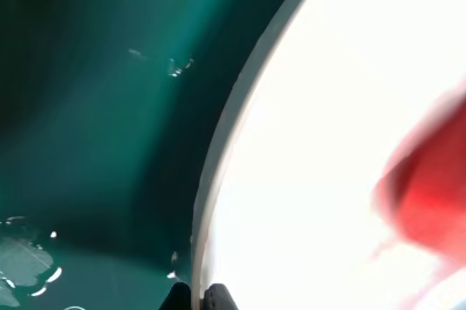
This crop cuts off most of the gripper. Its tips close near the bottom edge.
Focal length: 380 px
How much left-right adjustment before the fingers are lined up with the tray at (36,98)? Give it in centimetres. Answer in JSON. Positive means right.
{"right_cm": -2.9}
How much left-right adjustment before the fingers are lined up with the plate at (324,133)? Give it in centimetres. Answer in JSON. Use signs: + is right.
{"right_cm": 3.2}
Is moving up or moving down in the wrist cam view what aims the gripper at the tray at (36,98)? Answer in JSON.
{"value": "up"}
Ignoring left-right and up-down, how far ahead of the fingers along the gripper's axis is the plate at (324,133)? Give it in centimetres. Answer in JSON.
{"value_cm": 1.7}
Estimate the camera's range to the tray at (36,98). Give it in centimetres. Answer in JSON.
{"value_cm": 7.0}
